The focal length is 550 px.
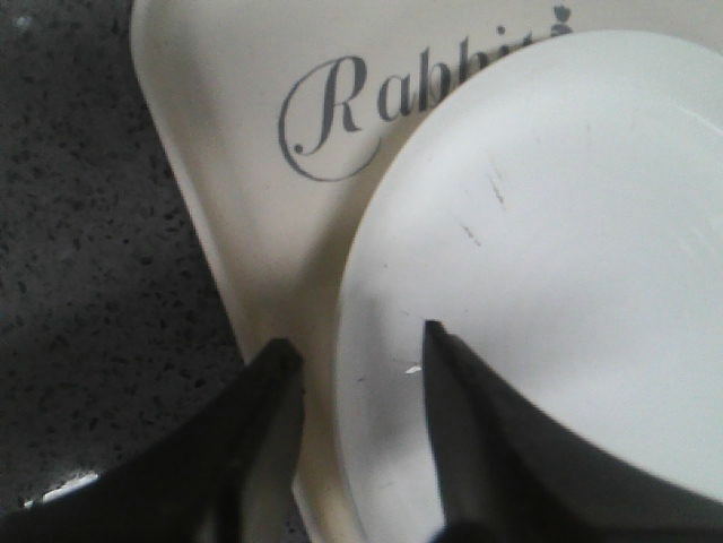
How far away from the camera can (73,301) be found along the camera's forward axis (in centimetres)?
13.5

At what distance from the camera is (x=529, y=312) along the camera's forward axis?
164 millimetres

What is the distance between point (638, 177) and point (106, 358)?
0.534 ft

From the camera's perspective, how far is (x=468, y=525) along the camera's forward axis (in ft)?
0.300

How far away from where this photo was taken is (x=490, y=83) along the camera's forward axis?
5.80 inches

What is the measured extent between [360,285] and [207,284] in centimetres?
4.0

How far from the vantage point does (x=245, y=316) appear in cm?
13.7

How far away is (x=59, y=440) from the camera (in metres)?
0.132

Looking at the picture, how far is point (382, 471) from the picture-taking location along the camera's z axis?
0.148m

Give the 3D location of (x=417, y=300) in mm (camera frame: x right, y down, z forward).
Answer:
(15, 15, 154)

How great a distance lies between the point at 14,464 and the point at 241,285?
0.065m

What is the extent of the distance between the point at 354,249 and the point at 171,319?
0.162ft

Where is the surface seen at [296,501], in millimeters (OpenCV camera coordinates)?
(-17, 66, 144)

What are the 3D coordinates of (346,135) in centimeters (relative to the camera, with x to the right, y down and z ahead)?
(-0.4, -3.1, 15.3)

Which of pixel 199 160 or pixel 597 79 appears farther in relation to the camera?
pixel 597 79

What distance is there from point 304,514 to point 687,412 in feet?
0.405

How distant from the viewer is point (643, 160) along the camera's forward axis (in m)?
0.177

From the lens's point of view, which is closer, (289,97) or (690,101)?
(289,97)

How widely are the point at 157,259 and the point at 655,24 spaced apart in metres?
0.173

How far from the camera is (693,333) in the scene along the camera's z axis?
0.179 meters

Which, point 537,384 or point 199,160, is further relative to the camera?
point 537,384
